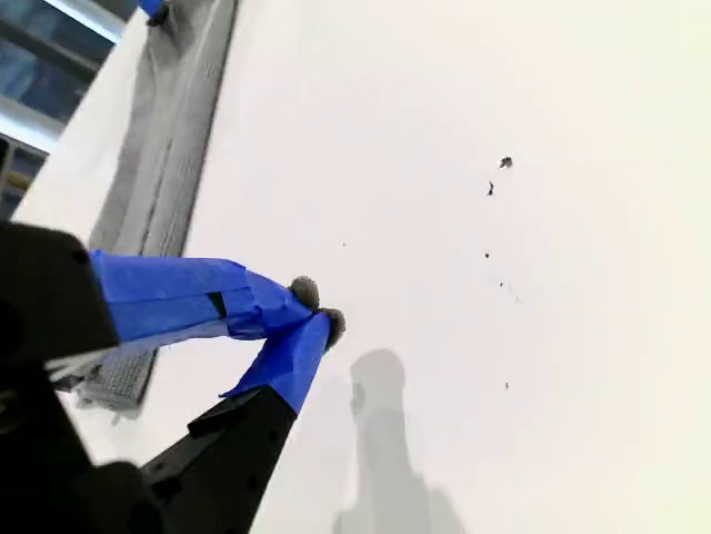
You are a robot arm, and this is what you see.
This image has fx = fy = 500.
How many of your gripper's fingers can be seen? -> Two.
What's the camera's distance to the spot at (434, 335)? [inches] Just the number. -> 6
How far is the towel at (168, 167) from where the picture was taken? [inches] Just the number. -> 12
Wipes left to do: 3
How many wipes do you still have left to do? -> 3 wipes.
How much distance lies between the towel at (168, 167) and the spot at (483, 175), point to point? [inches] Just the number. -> 9
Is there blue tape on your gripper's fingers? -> Yes, there is.
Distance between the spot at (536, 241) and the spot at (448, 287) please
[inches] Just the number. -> 1
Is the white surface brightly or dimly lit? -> Brightly lit.
